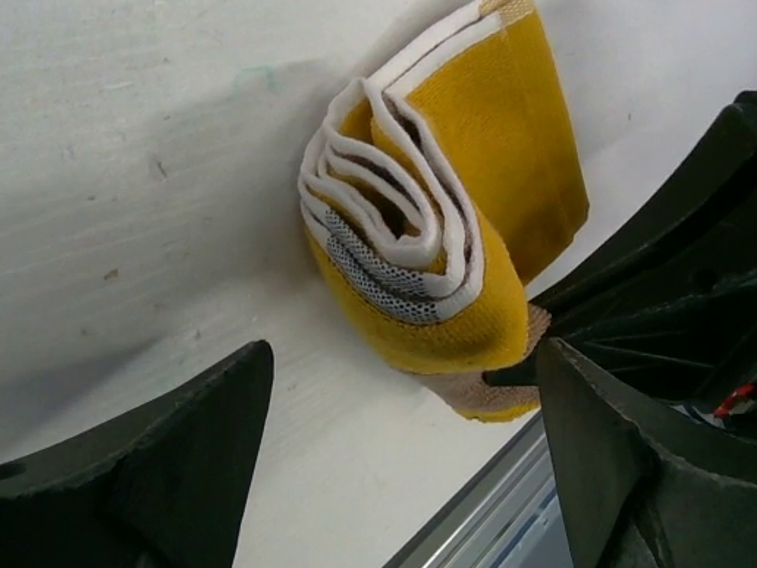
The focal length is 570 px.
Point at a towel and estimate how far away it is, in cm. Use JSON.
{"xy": [443, 187], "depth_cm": 16.1}
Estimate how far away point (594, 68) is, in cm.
30.5
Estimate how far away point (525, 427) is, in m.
0.35
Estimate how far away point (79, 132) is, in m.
0.13
